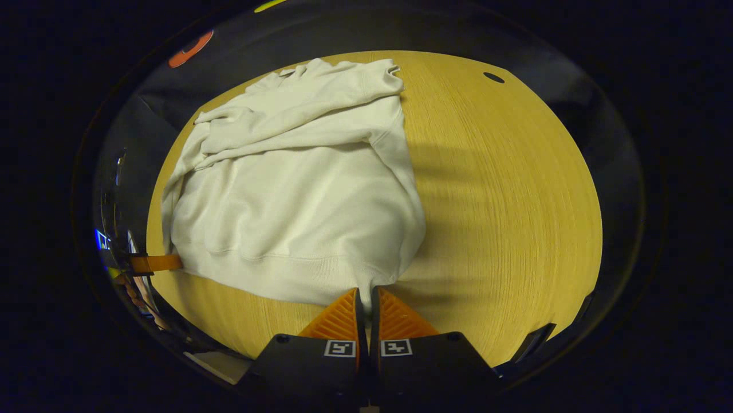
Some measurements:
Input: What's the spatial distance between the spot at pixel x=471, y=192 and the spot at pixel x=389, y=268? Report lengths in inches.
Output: about 4.9 inches
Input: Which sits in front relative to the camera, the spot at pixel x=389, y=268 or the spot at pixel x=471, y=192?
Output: the spot at pixel x=389, y=268
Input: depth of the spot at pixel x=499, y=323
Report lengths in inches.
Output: about 4.9 inches
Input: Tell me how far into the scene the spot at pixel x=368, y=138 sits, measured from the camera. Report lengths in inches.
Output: about 6.9 inches
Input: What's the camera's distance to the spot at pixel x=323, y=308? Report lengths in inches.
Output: about 6.0 inches
